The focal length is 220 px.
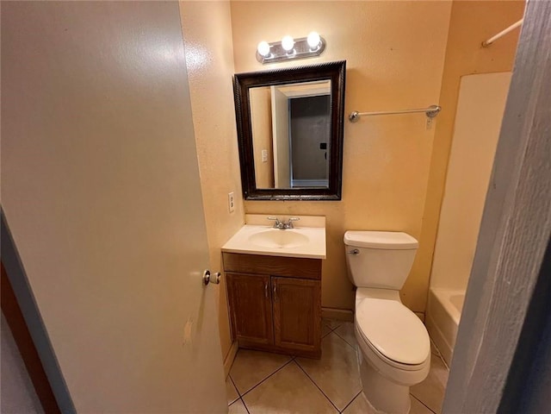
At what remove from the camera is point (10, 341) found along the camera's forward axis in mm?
358

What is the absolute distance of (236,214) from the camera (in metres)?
1.62

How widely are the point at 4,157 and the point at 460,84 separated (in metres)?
1.96

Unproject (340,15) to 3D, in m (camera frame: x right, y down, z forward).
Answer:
(0.40, -1.18, 1.38)

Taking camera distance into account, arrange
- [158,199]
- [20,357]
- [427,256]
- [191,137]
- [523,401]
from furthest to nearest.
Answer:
[427,256]
[191,137]
[158,199]
[20,357]
[523,401]

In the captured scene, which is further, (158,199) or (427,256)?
(427,256)

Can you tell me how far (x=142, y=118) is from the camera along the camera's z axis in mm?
571

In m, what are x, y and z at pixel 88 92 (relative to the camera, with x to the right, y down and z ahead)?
(-0.36, -0.22, 0.43)

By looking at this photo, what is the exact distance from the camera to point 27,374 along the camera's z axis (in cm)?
38

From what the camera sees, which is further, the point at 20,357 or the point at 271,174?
the point at 271,174

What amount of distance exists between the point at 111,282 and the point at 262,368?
4.53 ft

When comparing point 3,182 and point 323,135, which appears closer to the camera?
point 3,182

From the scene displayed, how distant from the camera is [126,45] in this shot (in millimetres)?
518

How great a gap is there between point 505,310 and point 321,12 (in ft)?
5.72

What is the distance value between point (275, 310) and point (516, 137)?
1.41 metres

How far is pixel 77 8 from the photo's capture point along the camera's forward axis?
0.42 m

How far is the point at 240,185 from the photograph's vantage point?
1688 mm

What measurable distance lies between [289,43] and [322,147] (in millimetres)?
669

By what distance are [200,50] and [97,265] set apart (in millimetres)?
1116

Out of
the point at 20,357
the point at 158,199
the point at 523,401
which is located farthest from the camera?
the point at 158,199

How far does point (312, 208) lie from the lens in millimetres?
1692

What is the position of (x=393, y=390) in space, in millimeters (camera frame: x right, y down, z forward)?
(634, 980, 1194)

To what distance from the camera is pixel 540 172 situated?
23 centimetres
